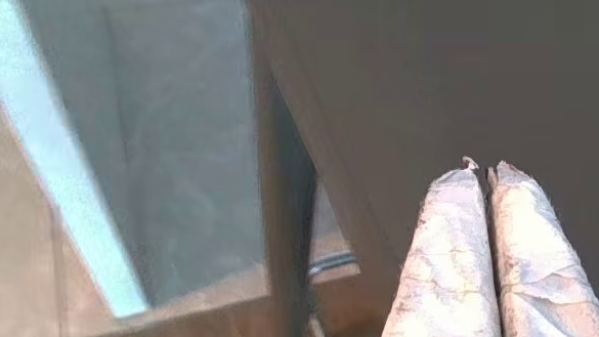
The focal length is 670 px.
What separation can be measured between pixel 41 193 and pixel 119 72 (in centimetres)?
25.5

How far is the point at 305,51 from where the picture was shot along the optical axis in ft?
1.05

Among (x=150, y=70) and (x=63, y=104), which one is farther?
(x=150, y=70)

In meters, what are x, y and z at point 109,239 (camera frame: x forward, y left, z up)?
(0.739, 0.194, -0.075)

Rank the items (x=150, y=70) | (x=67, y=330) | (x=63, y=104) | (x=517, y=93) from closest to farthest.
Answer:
(x=517, y=93) < (x=63, y=104) < (x=67, y=330) < (x=150, y=70)

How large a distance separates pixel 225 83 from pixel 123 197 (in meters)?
0.31

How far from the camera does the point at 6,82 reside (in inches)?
21.96

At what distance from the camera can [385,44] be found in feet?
1.05

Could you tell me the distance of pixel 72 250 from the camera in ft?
3.07

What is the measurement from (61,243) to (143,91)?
28.9 centimetres

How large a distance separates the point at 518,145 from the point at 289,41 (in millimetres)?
120

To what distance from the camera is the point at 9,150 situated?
1.04 metres

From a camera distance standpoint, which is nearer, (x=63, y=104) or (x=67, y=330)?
(x=63, y=104)

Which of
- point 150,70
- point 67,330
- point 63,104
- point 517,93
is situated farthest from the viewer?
point 150,70

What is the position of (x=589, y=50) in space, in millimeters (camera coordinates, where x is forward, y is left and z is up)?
(314, -143, 59)

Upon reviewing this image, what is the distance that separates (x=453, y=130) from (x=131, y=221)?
2.396 ft

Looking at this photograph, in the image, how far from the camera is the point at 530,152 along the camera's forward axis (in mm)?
274

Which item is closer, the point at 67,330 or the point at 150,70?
the point at 67,330

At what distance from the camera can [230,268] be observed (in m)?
0.91

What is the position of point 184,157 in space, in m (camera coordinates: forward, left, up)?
(1.034, 0.163, 0.015)

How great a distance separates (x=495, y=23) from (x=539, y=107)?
5.9 cm

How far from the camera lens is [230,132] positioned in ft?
3.50

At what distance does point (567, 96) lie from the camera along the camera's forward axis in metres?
0.29
